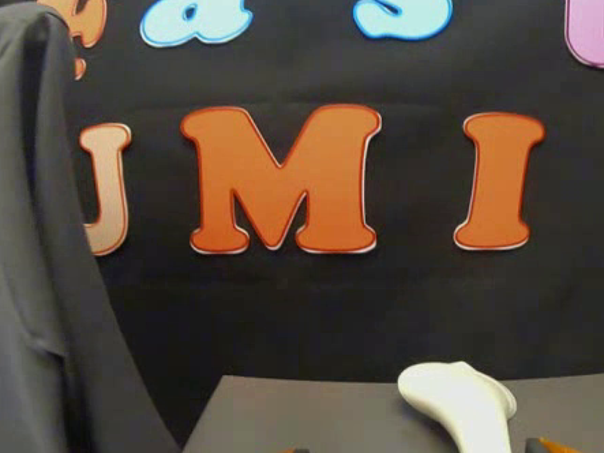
Between the grey tabletop near 355,448 and the point at 520,337, the distance is 0.74 m.
Measured from the camera, the grey tabletop near 355,448 is 0.35 m away.
The z-distance from the camera to the point at 475,449 is 0.25 m.
